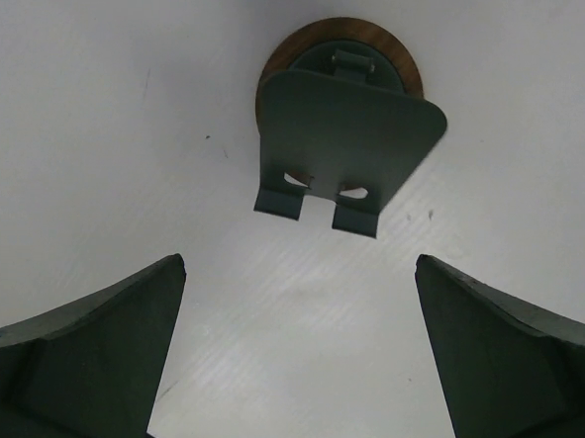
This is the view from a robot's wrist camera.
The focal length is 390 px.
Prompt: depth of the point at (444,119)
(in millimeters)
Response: I'd say 127 mm.

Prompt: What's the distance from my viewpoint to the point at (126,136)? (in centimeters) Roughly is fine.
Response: Roughly 23 cm.

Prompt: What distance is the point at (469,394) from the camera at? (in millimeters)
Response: It's roughly 101 mm from the lens.

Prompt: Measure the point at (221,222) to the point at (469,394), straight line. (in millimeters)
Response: My estimate is 179 mm.

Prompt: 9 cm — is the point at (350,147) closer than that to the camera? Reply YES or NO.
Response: NO

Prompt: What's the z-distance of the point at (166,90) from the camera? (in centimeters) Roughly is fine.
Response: Depth: 22 cm.

